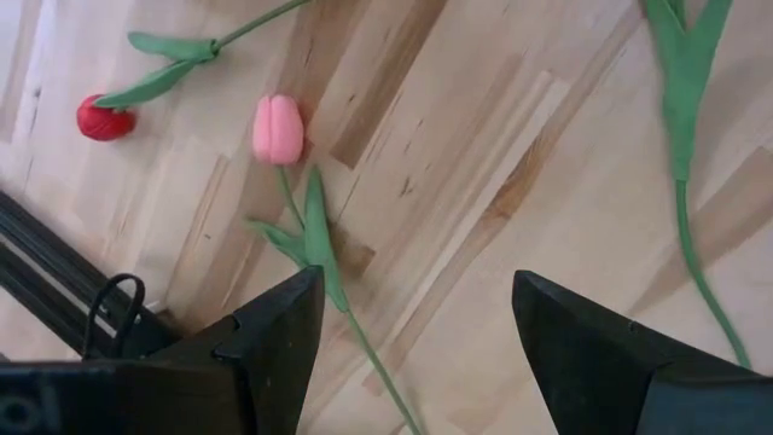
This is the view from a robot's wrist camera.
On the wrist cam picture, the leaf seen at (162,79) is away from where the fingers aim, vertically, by 6 cm up.
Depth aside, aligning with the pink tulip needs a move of 8 cm to the left and 3 cm up.
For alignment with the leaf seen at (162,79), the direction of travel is left.
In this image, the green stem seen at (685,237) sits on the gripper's right.
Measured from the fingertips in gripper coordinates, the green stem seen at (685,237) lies 16 cm to the right, 3 cm down and 10 cm forward.
